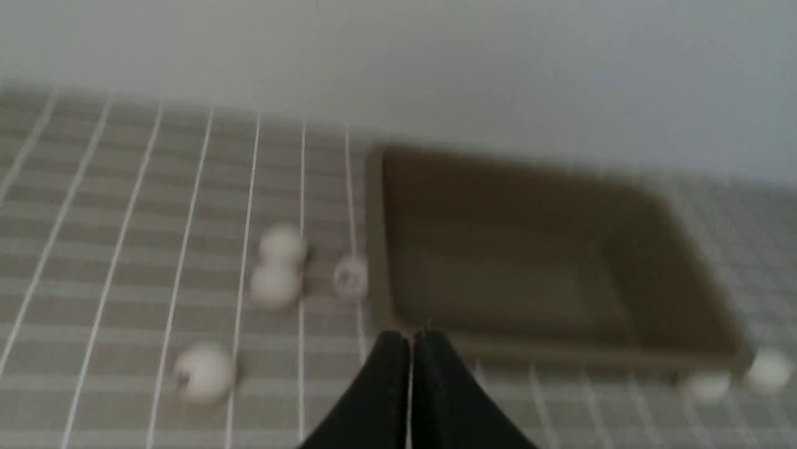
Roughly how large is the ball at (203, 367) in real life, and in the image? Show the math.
Real size ~ 4.1 cm
Opposite edges: (198, 344), (212, 402)
Apparent size = sqrt((212 - 198)**2 + (402 - 344)**2) = 60 px
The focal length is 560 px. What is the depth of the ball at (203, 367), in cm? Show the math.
Distance = focal length * real size / apparent size = 560 * 4.1 / 60 = 38.3 cm
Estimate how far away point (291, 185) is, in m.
0.51
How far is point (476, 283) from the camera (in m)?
0.49
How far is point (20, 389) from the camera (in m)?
0.34
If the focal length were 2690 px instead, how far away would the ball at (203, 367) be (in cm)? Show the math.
Distance = focal length * real size / apparent size = 2690 * 4.1 / 60 = 183.8 cm
